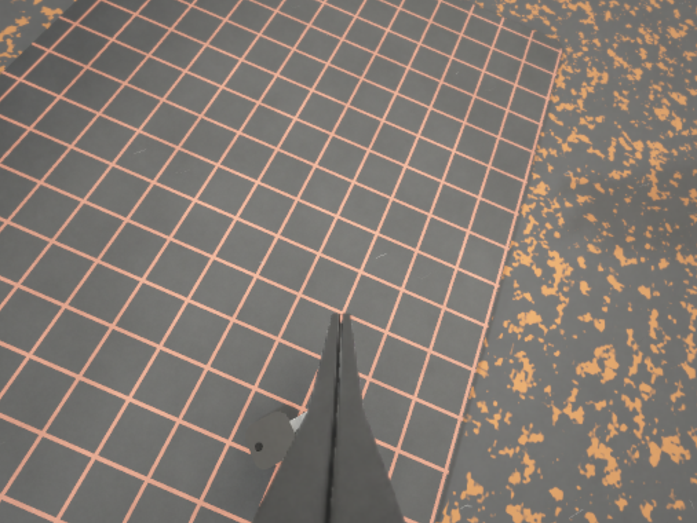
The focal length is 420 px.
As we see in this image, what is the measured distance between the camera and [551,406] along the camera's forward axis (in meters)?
0.242

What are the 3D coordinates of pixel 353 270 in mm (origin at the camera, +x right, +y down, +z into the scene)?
(4, 5, 251)

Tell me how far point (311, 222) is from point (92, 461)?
0.159m

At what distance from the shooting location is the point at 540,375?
247 millimetres

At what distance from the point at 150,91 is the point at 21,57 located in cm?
8.3

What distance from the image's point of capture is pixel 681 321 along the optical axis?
10.50 inches

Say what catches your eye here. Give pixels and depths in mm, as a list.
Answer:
- key (272,438): 218 mm

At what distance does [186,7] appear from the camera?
29.6cm

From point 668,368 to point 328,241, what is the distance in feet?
0.739

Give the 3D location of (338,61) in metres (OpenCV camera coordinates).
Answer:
(-0.007, -0.147, 0.296)

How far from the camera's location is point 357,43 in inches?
11.95

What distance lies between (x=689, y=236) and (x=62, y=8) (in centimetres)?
46.9

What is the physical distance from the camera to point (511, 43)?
1.054 ft

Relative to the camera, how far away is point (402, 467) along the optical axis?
222mm

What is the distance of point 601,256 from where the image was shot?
275 mm
